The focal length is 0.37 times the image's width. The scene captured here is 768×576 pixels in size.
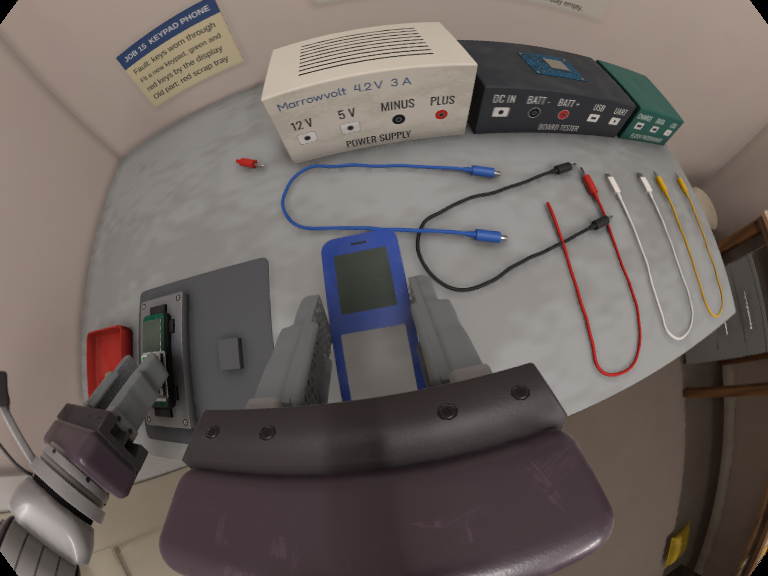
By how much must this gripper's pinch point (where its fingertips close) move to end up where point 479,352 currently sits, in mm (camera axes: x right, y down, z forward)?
(96, 48, 90)

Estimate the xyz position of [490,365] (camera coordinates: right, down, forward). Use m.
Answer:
(0.098, 0.071, 0.239)

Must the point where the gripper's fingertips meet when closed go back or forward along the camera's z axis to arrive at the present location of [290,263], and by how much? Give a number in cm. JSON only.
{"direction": "forward", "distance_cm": 12.8}

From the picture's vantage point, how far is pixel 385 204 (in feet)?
0.95

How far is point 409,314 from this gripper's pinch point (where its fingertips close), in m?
0.02

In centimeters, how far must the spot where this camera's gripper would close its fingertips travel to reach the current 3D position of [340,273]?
2.7

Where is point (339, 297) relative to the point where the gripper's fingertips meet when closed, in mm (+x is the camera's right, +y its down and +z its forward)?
(-17, -5, 6)

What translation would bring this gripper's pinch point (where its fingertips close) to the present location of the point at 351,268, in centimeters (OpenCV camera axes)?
(-1.0, -2.2, 1.0)

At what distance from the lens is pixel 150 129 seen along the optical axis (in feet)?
1.25

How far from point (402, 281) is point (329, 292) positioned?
0.139 feet

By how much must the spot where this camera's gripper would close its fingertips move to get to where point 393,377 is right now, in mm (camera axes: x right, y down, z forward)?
(17, 70, 90)

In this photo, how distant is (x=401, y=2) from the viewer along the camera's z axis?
28.3 cm

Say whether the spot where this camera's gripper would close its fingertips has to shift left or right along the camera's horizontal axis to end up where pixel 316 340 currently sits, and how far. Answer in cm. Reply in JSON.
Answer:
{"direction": "left", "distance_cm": 2.3}

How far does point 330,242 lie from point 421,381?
97 mm

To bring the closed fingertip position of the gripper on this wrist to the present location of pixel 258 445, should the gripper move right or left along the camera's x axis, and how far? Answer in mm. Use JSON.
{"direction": "left", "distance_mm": 21}

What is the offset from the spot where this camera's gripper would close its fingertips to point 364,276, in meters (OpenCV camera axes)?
(-0.003, -0.017, 0.008)

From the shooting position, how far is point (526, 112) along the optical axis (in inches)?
10.70

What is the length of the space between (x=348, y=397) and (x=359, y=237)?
93 mm

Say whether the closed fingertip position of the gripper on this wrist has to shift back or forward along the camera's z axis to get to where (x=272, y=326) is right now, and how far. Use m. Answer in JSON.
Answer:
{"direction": "forward", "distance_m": 0.112}

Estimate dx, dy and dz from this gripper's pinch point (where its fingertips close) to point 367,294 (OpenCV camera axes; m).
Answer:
(-0.001, -0.007, 0.005)
